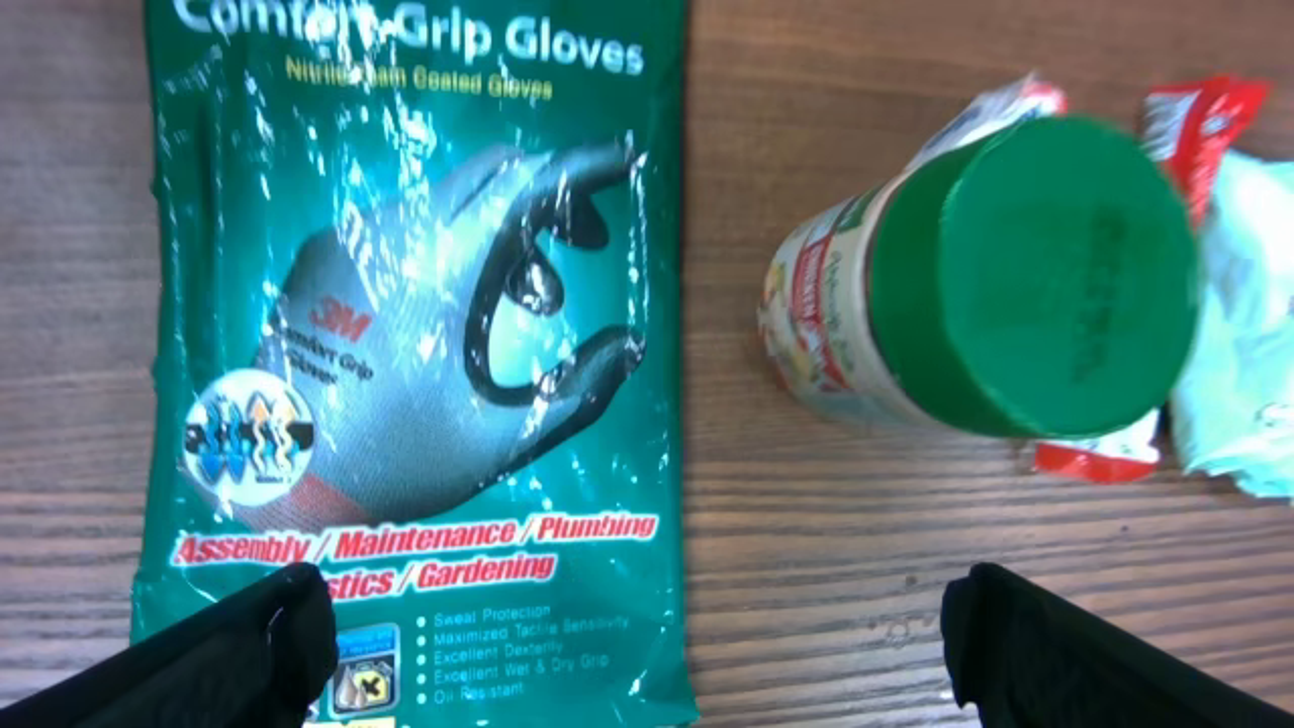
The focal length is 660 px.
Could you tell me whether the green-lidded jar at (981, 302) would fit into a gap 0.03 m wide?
No.
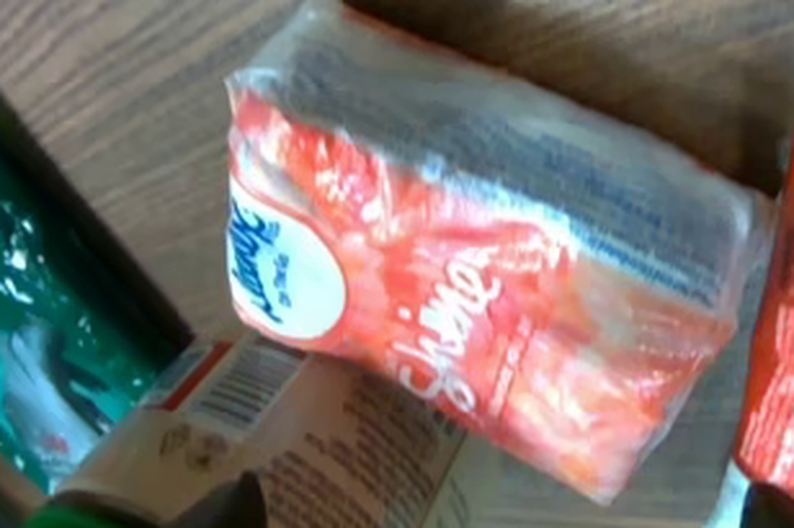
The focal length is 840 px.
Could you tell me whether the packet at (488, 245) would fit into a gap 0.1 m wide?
Yes.
